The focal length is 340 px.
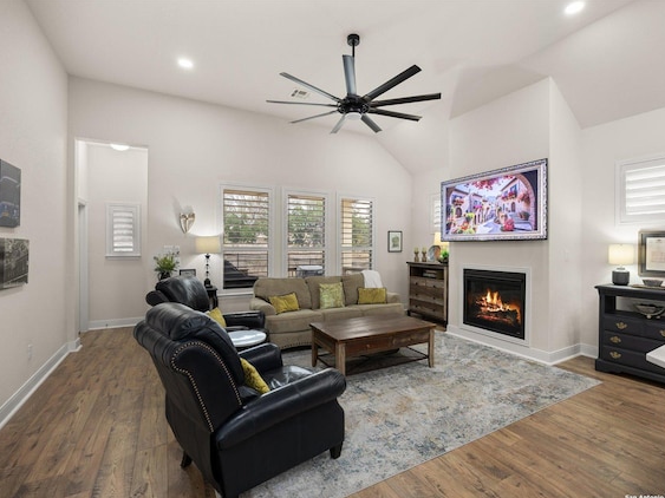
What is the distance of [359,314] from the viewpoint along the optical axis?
16.1 feet

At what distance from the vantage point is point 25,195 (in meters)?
3.31

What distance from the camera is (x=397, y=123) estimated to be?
6.17 m

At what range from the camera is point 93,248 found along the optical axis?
5.79 m

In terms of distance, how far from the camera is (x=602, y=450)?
2219 millimetres

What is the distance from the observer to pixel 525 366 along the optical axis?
3.80m

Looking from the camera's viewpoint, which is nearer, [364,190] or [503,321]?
[503,321]

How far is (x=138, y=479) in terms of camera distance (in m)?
2.07

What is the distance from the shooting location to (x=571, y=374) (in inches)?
139

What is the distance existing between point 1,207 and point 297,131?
4378 millimetres

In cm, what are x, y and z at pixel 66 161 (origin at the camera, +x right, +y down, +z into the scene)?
(-347, -115, 465)

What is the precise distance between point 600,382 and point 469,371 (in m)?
1.27

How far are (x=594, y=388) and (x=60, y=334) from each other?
235 inches

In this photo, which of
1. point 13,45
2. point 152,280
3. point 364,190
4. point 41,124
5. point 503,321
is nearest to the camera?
point 13,45

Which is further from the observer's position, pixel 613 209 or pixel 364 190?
pixel 364 190

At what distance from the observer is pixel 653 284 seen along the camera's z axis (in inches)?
135

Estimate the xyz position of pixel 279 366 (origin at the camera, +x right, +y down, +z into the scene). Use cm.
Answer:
(-41, 94, 273)

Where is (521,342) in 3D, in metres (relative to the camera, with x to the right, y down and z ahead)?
(2.40, 1.19, 4.17)

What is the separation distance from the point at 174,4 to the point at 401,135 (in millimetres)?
4200

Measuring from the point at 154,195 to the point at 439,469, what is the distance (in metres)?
5.16

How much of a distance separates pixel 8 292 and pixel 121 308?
3092mm

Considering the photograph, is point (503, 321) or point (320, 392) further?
point (503, 321)

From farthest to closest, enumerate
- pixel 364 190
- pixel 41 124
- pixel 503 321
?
pixel 364 190
pixel 503 321
pixel 41 124
